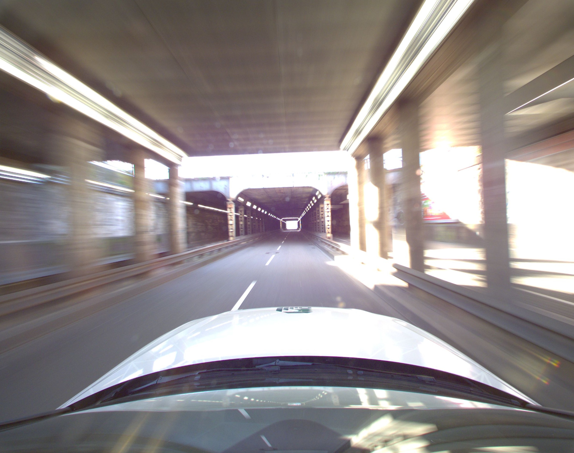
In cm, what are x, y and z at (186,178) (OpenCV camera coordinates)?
(-826, -366, 1700)

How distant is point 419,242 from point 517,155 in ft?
7.68

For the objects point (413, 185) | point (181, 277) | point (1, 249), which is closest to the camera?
point (413, 185)

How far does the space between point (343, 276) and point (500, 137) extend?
4.84 meters

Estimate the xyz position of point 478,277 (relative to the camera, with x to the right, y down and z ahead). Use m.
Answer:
(2.52, 0.69, 2.88)

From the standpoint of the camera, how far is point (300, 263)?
894cm

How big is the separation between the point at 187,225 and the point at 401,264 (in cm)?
2211

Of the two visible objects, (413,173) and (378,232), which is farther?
(378,232)

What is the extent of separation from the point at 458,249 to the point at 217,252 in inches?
486

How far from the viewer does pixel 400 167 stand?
487cm

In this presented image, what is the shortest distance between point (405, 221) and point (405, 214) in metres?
0.15

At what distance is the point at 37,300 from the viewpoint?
373cm

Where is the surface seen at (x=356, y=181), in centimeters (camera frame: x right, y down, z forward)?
(267, -175, 875)

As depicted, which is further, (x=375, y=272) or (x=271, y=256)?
(x=271, y=256)

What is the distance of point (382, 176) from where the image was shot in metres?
6.72

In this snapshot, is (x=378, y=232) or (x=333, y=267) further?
(x=333, y=267)

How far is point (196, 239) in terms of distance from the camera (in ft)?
78.7

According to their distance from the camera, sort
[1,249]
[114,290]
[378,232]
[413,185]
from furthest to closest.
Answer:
[1,249], [378,232], [114,290], [413,185]

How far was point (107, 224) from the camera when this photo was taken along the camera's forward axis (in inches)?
506

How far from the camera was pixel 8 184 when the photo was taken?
8.51m

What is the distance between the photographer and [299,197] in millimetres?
23793

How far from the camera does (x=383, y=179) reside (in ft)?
22.2

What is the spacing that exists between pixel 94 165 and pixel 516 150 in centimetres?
791
